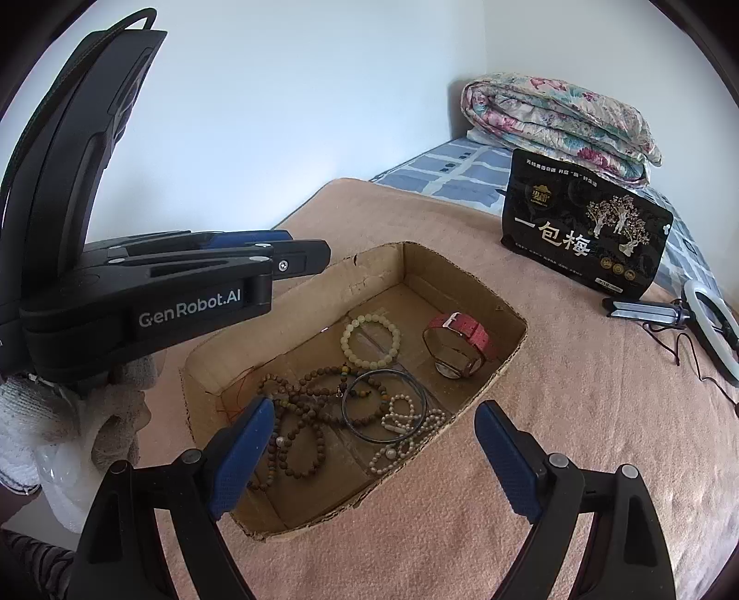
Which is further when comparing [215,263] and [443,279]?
[443,279]

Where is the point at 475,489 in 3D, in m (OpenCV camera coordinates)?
(0.081, 0.131, 0.182)

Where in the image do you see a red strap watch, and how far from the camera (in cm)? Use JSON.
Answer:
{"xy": [459, 344], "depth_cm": 21.6}

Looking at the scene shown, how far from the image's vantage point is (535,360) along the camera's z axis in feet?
0.831

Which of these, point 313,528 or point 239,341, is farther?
point 239,341

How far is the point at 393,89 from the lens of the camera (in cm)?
53.5

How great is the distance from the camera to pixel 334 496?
0.185 m

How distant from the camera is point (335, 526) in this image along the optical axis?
173 mm

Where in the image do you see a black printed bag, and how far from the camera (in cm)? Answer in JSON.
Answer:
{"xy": [587, 230], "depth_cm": 27.3}

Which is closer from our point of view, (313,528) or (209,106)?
(313,528)

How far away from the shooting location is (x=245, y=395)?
24.6 cm

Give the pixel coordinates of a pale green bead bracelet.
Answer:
(369, 340)

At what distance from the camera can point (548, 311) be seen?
0.293 meters

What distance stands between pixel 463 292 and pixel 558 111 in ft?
2.918

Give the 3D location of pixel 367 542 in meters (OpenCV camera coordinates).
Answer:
(-0.003, 0.165, 0.164)

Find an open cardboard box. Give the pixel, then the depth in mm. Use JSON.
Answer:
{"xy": [459, 275], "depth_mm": 258}

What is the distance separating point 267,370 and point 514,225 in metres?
0.356

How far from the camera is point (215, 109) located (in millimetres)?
272

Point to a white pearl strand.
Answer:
(403, 427)

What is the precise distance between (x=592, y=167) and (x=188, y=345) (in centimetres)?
117.2

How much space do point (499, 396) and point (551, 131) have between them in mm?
947

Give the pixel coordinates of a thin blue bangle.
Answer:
[384, 405]

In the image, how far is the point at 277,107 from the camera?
0.349 metres
